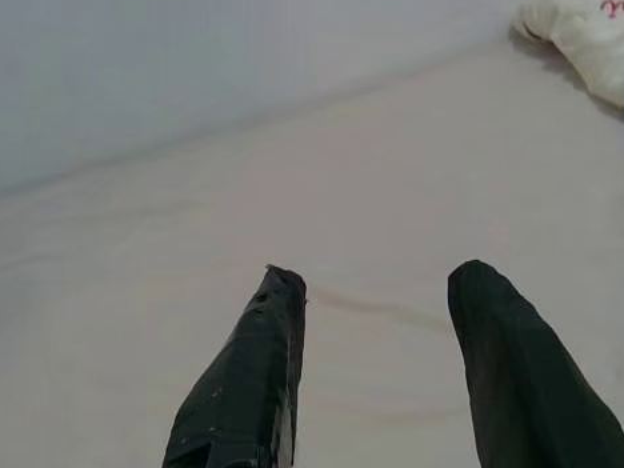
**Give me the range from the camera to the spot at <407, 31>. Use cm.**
83.4 cm

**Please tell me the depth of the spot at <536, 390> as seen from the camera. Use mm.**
69 mm

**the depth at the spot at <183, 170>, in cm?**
78.6 cm

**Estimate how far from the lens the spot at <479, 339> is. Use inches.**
3.5 in

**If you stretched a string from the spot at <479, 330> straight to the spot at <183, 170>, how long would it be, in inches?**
29.0 in

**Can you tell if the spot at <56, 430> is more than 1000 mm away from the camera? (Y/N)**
N

